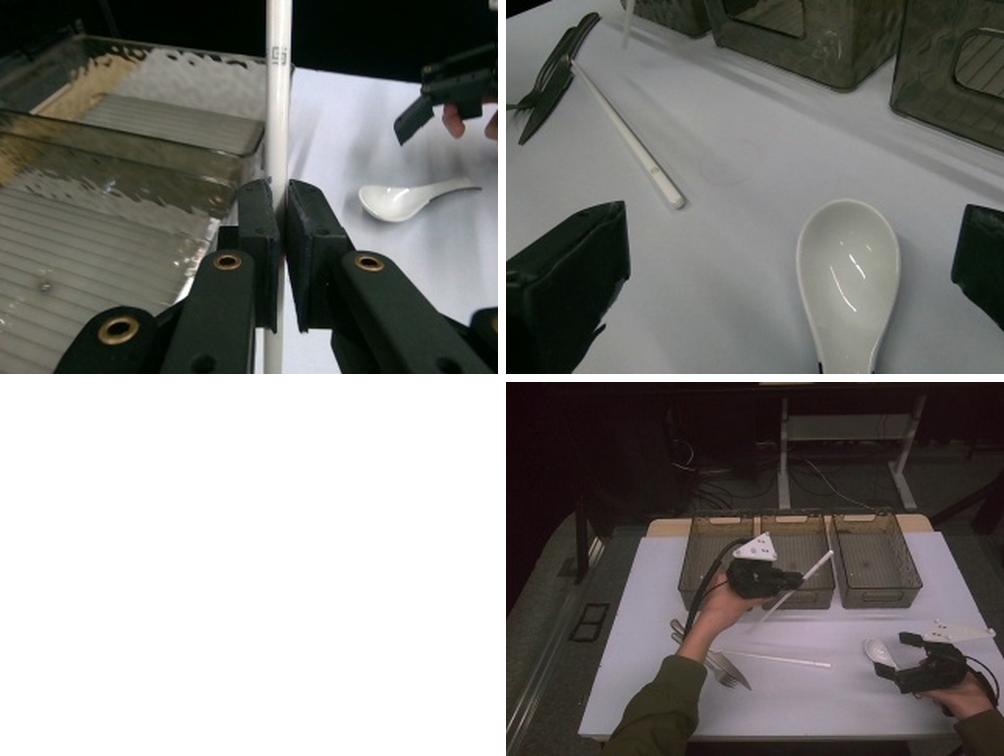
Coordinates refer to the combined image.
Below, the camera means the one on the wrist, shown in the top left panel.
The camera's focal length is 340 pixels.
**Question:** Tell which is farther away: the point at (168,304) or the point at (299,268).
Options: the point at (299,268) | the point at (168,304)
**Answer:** the point at (168,304)

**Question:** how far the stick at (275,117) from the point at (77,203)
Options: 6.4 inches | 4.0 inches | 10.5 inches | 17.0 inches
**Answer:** 10.5 inches

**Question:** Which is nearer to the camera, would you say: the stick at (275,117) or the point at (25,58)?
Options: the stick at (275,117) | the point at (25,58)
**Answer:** the stick at (275,117)

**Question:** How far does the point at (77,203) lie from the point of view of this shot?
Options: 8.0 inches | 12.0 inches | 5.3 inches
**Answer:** 12.0 inches

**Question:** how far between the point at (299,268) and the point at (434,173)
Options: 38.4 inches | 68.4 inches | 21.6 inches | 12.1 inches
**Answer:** 12.1 inches

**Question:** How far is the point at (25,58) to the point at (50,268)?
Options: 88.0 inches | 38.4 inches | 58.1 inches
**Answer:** 88.0 inches

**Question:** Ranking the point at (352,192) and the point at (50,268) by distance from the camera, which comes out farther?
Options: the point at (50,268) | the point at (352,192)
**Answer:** the point at (352,192)

